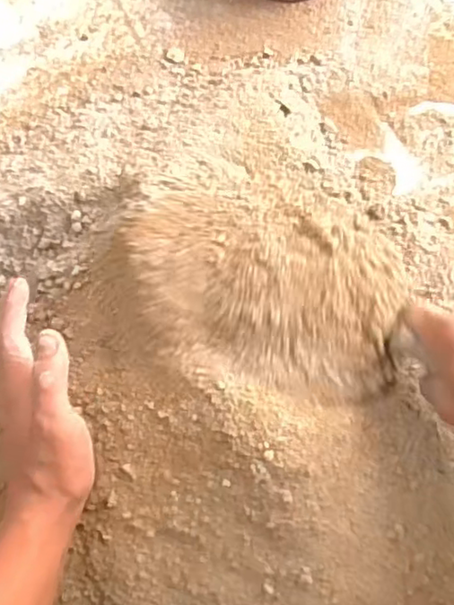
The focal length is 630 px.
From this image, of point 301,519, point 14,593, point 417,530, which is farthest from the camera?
point 417,530

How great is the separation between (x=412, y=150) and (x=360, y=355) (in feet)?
0.823

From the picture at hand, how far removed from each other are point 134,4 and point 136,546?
50.0 cm

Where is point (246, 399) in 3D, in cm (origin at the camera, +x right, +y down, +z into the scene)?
(1.2, 6.3, 42.4)

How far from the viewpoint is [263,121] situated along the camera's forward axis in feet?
1.819

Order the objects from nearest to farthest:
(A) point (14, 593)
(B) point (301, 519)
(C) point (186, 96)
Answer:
1. (A) point (14, 593)
2. (B) point (301, 519)
3. (C) point (186, 96)

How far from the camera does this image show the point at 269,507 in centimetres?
42.2

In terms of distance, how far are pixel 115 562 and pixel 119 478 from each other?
59 millimetres

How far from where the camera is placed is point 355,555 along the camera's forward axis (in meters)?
0.447

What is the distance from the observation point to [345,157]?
1.949ft

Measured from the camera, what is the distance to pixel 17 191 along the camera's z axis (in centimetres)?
52.6

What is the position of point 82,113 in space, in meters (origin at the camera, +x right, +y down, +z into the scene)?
(-0.137, -0.179, 0.576)

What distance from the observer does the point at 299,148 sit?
1.851 ft

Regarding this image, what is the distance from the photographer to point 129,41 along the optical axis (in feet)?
1.989

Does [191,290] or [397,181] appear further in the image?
[397,181]

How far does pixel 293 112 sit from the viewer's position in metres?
0.579

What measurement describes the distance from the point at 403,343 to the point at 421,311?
0.026 m

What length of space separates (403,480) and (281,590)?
11.6cm

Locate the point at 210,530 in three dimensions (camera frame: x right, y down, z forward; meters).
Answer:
(-0.012, 0.152, 0.439)

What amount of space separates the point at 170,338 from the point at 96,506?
0.135m

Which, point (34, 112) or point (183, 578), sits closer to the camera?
point (183, 578)

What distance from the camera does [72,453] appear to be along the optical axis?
416mm

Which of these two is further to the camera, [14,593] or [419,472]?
[419,472]
